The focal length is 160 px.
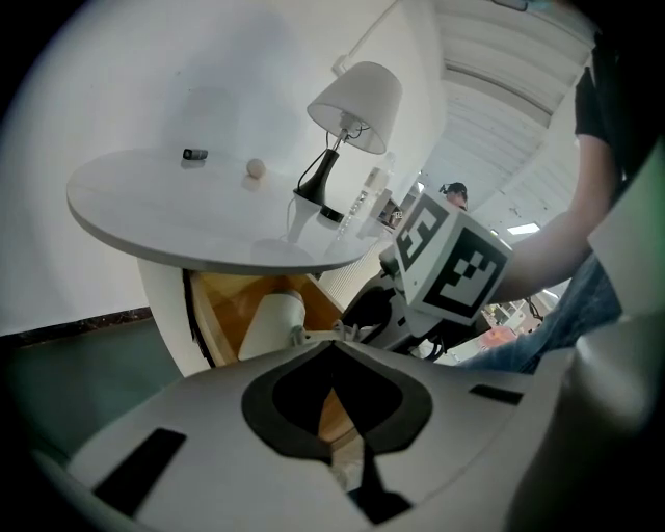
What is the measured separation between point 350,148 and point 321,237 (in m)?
0.915

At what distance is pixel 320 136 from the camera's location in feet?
2.053

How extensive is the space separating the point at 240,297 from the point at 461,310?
0.359 meters

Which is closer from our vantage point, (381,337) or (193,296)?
(381,337)

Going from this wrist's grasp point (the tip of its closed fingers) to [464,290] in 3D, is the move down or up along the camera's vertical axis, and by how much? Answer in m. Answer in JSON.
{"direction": "up", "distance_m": 0.037}

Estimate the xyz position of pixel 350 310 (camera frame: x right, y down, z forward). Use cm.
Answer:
(2.3, 6.0, 20.2)

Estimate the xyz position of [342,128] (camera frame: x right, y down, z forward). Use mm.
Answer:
(22, -339, 313)

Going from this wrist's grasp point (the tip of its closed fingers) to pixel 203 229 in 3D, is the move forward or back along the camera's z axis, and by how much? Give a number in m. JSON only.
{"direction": "back", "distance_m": 0.021}

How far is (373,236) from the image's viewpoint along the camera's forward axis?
1.226ft

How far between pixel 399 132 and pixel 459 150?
2.248 metres

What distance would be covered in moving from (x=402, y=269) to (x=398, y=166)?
172.0 cm

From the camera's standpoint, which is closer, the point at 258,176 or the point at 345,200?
the point at 258,176

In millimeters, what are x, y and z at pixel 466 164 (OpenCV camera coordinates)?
(2618, -1996, 2214)

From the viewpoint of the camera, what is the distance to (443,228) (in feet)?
0.262

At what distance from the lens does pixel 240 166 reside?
0.350 meters

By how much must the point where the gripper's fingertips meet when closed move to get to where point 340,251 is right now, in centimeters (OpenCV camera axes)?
(0.0, -6.9, 6.7)

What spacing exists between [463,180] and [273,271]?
442.1 cm

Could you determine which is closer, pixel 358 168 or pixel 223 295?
pixel 223 295

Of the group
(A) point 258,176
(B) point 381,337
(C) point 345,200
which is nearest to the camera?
(B) point 381,337

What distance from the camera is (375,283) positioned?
0.194 meters

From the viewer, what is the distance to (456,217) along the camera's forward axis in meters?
0.070

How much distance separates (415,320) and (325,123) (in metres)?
0.498

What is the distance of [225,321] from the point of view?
254 mm

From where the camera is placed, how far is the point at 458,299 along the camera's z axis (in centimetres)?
8.7

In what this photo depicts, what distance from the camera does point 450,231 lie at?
7.3cm

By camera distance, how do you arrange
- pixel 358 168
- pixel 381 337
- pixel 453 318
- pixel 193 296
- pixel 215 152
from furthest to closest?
pixel 358 168, pixel 215 152, pixel 193 296, pixel 381 337, pixel 453 318

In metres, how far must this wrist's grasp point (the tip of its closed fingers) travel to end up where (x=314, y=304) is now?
0.236
